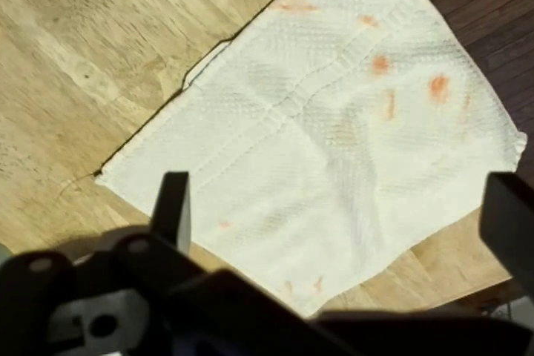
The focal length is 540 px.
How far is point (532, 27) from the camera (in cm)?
142.7
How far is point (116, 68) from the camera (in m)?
0.392
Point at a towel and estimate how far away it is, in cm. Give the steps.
Pixel: (336, 129)
Endpoints: (206, 248), (453, 35)
Size in the image = √((453 - 206)² + (248 - 35)²) = 326 px
True size ≈ 27.5 cm
Distance = focal length · true size / size in the image = 540 · 27.5 / 326 = 45.6 cm
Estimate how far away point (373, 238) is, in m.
0.496
